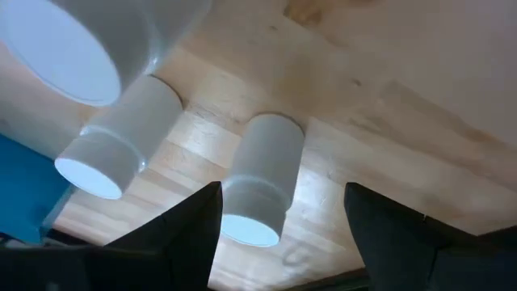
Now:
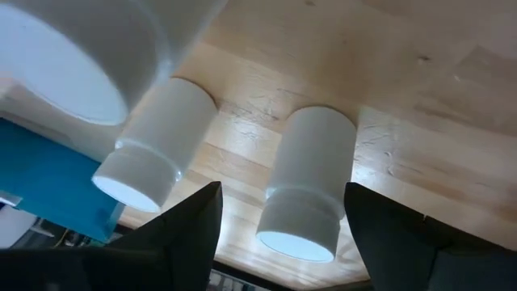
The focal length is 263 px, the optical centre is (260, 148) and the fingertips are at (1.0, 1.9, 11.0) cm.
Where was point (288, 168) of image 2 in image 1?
[249, 163]
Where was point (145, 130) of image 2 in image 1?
[115, 120]
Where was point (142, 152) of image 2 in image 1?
[110, 140]
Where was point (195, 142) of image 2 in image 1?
[161, 137]
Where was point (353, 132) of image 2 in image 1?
[302, 139]
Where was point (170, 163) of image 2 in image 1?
[137, 153]
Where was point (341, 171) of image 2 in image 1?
[291, 170]
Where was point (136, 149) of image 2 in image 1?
[104, 136]
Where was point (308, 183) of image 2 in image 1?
[265, 177]
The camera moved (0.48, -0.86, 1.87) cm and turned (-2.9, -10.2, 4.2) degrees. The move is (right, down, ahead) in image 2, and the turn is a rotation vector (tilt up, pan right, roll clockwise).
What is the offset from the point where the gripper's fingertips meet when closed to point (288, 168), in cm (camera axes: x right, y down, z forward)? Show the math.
Same point in image 1: (249, 163)
Lens distortion: small
With the camera's turn undone = (249, 163) rotated by (2.9, 10.2, -4.2) degrees = (297, 149)
Disparity in y = 149 - 168 = -19 px
Pixels from centre = 149 - 148 = 1 px
Depth = (focal length * move down - pixels from centre * move ahead) / disparity = (263 * (-0.86) - 1 * 1.87) / (-19) = (-226.18 - 1.87) / (-19) = -228.05 / (-19) = 12.0 cm
Right of the camera = (x - centre x) * depth / focal length = (288 - 260) * 12.0 / 263 = 1.3 cm
Down from the camera = (y - centre y) * depth / focal length = (168 - 148) * 12.0 / 263 = 0.9 cm
Offset = (right, down, depth) - fingertips = (1.3, 0.9, 12.0) - (1.0, 1.9, 11.0) = (0.3, -1.0, 1.0) cm
Between the fingers? maybe
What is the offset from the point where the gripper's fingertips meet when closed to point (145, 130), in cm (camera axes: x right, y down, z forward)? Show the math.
Same point in image 1: (115, 120)
Lens distortion: small
With the camera's turn undone = (115, 120) rotated by (2.9, 10.2, -4.2) degrees = (169, 117)
Disparity in x = 169 - 145 = 24 px
Pixels from centre = 169 - 260 = -91 px
Depth = (focal length * move right - pixels from centre * move ahead) / disparity = (263 * 0.48 - (-91) * 1.87) / 24 = (126.24 - (-170.17)) / 24 = 296.41 / 24 = 12.4 cm
Right of the camera = (x - centre x) * depth / focal length = (145 - 260) * 12.4 / 263 = -5.4 cm
Down from the camera = (y - centre y) * depth / focal length = (130 - 148) * 12.4 / 263 = -0.8 cm
Offset = (right, down, depth) - fingertips = (-5.4, -0.8, 12.4) - (1.0, 1.9, 11.0) = (-6.4, -2.7, 1.4) cm
Between the fingers? no
